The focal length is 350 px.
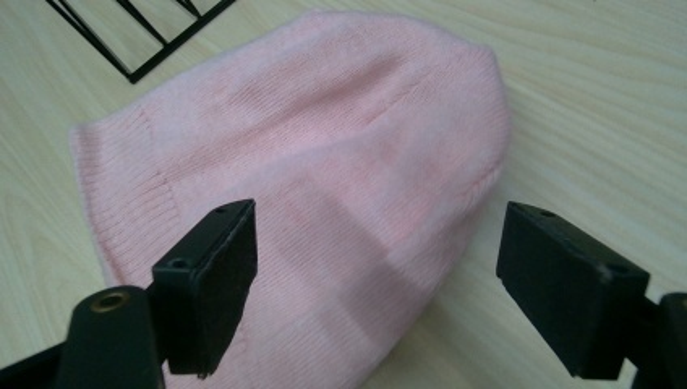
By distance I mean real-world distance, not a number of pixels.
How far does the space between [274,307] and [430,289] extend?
0.214ft

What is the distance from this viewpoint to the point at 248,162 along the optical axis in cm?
17.3

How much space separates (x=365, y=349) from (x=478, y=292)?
0.057 meters

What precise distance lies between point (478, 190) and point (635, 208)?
0.077 meters

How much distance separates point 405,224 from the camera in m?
0.148

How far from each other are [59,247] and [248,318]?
0.453ft

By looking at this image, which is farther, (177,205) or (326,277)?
(177,205)

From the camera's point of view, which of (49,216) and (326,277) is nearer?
(326,277)

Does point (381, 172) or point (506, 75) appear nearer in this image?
point (381, 172)

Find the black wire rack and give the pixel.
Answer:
(133,76)

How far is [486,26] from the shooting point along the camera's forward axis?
0.200 meters

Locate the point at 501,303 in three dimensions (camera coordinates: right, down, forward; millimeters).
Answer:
(69, 47, 153)

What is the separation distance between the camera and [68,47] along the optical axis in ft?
0.855

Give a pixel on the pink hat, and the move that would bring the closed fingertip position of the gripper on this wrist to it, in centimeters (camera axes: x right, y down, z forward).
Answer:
(298,162), offset (-2.9, -2.4, 5.4)

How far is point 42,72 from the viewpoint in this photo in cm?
25.7

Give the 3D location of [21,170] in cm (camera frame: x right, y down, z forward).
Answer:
(-21.0, -1.6, 22.8)

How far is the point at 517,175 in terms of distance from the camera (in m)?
0.169

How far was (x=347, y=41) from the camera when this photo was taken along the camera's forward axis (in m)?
0.168

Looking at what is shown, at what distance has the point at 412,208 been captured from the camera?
149 mm
